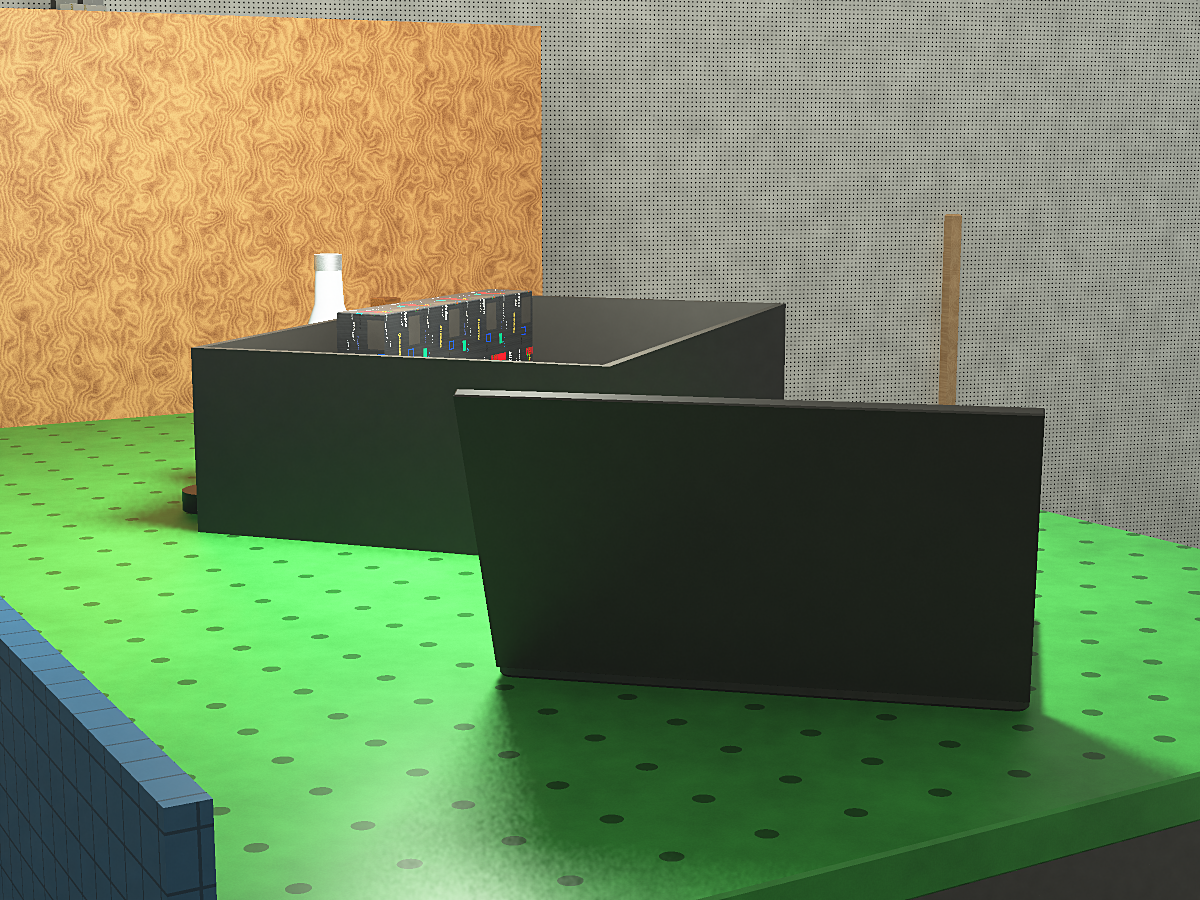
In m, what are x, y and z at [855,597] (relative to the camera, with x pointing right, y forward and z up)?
(0.158, 1.118, -0.091)

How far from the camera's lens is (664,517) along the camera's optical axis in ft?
3.653

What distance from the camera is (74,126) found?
223.6 cm

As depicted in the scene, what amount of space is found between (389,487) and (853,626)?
57.2 cm

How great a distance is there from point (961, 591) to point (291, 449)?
28.20 inches

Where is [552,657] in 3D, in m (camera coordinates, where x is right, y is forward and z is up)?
(-0.031, 1.197, -0.137)

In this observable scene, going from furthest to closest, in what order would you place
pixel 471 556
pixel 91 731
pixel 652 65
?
pixel 652 65 > pixel 471 556 > pixel 91 731

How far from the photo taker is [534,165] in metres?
2.569

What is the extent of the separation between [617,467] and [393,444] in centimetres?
51.2

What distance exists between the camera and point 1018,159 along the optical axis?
15.002 feet

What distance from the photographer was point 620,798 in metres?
0.992

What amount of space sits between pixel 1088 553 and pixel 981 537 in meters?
0.537

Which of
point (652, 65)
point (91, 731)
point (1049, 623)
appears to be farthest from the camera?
point (652, 65)

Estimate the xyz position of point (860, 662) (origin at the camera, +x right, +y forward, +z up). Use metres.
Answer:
(0.165, 1.146, -0.135)

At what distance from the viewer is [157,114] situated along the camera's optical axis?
2286mm

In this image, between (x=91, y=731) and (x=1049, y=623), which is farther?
(x=1049, y=623)

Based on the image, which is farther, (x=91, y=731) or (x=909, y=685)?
(x=909, y=685)

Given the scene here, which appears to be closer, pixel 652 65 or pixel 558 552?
pixel 558 552

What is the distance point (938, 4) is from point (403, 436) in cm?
323.2

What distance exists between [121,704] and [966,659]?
53.6 centimetres

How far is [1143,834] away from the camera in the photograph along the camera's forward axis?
1.015 m

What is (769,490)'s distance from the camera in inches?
42.76

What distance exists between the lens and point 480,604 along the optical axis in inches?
55.19
